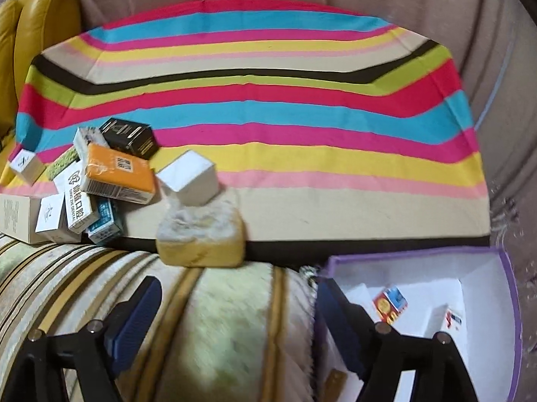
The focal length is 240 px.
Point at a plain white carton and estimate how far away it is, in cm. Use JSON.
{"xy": [191, 178], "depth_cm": 19.3}
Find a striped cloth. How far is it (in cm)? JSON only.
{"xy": [328, 114], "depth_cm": 30.5}
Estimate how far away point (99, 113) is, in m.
0.36
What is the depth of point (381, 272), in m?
0.21
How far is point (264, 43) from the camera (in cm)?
44.5
